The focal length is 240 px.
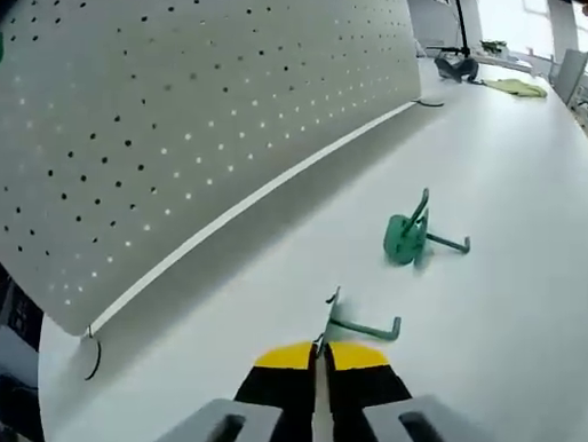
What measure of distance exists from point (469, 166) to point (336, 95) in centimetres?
19.1

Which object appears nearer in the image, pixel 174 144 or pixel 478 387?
pixel 478 387

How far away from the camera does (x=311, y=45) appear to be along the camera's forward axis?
235 mm

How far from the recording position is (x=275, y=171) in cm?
27.6

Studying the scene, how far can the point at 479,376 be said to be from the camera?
0.079 metres

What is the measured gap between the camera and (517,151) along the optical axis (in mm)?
211

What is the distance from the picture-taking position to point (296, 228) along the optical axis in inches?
8.50

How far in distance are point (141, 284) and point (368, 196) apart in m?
0.249

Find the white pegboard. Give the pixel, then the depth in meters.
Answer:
(196, 109), 0.193 meters

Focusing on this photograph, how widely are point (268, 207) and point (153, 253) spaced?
0.130 meters

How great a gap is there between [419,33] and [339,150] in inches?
191.32

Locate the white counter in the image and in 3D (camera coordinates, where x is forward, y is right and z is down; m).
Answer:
(516, 235), at (0.132, 0.176, 0.010)

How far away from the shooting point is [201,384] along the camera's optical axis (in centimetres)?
12.4

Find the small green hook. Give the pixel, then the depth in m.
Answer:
[375,332], 0.120 m

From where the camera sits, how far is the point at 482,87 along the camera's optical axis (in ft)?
1.605

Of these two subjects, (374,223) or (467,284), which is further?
(374,223)

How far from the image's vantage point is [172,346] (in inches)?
5.98

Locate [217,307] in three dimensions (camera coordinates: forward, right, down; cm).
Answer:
(17.1, -5.9, 6.5)

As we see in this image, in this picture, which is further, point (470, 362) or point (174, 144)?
point (174, 144)

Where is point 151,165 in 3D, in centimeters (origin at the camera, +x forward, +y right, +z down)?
(18.6, -12.8, -5.0)
